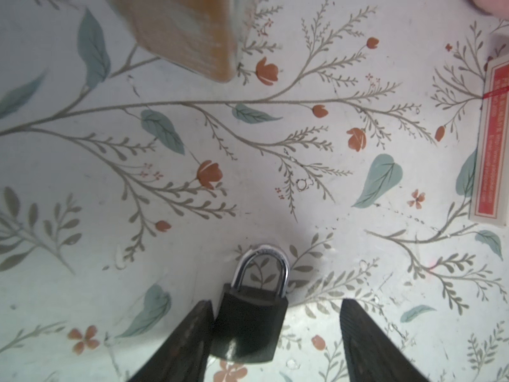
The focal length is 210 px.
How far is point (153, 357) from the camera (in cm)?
6.3
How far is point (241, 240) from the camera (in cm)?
10.6
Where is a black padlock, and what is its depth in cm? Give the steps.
Pixel: (249, 320)
Opposite edges: (223, 295), (285, 312)
Apparent size = sqrt((285 - 223)**2 + (312 - 295)**2) = 64 px
Physical size ~ 3.0 cm
Distance = focal length * physical size / apparent size = 210 * 3.0 / 64 = 9.8 cm
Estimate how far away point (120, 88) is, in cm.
9.2
